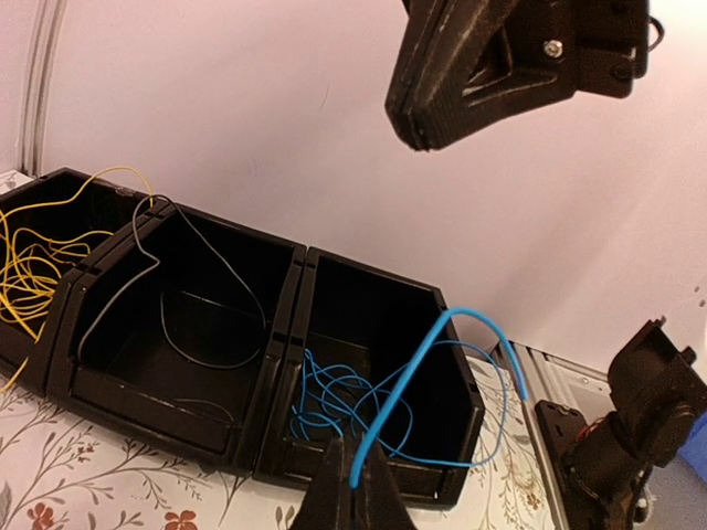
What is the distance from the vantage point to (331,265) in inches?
11.89

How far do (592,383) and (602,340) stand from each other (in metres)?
0.065

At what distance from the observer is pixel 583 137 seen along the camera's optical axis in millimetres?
350

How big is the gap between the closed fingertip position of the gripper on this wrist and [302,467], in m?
0.100

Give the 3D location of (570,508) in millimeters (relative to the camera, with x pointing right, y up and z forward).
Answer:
(178, -201, 223)

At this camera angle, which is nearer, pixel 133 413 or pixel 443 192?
pixel 133 413

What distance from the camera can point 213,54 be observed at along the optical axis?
1.171 ft

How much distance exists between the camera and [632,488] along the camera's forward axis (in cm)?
21.2

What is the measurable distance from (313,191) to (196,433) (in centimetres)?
29.4

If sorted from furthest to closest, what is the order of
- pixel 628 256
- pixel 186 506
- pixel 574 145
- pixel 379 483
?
pixel 628 256
pixel 574 145
pixel 186 506
pixel 379 483

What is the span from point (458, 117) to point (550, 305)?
1.408ft

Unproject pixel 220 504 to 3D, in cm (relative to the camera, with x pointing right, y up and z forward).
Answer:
(-7.1, -13.3, 16.8)

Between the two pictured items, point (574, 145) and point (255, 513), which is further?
point (574, 145)

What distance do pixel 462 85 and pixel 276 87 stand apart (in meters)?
0.336

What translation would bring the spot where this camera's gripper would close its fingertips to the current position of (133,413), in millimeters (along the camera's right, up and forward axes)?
(-113, -27, 68)

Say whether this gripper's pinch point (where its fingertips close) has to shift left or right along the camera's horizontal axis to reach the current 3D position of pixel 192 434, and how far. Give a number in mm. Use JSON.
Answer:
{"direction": "left", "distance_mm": 81}

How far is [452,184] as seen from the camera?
1.281 ft

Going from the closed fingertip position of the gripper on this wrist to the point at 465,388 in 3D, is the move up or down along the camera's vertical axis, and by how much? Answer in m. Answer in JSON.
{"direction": "down", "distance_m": 0.026}

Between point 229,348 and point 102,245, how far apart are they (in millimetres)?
125

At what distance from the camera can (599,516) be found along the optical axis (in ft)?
0.708

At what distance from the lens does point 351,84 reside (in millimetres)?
358

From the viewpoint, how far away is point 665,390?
0.601 ft

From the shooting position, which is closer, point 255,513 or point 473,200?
point 255,513

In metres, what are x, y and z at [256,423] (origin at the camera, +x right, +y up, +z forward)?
(-0.047, -0.081, 0.171)

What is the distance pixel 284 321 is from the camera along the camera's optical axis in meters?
0.207

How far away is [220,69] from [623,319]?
610mm

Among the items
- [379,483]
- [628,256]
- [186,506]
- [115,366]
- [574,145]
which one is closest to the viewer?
[379,483]
